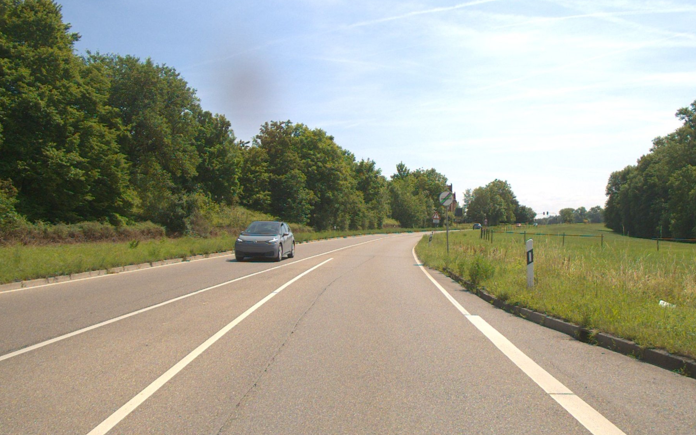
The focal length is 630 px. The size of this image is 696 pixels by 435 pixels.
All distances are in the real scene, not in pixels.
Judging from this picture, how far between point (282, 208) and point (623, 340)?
212 feet

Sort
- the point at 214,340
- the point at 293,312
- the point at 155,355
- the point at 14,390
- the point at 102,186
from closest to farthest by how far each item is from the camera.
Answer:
1. the point at 14,390
2. the point at 155,355
3. the point at 214,340
4. the point at 293,312
5. the point at 102,186

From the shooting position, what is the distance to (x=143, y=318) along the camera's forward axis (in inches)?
395

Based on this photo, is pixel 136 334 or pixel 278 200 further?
pixel 278 200

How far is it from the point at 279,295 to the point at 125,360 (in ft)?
21.1

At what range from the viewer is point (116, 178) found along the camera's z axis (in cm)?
3278

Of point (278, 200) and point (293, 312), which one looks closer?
point (293, 312)

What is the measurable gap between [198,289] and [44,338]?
6.28m

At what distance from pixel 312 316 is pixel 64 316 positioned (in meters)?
3.96

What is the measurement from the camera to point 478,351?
7759mm

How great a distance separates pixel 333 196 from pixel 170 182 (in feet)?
88.8

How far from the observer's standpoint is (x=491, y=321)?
398 inches

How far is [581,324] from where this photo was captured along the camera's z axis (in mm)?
8975

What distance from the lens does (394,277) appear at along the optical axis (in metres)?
18.4

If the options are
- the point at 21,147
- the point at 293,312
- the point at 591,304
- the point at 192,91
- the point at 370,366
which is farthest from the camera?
the point at 192,91

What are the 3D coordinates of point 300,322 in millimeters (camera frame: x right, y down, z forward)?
(-751, 1567, 9891)

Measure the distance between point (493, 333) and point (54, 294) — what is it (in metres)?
9.21

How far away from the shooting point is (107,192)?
3521 centimetres

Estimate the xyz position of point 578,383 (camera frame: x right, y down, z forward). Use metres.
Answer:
(2.30, 1.58, 6.22)

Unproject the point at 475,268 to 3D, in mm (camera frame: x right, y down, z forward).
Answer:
(3078, 1182, 15063)

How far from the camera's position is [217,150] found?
55.2 m

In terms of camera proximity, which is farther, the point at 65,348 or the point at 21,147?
the point at 21,147

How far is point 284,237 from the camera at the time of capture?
1017 inches
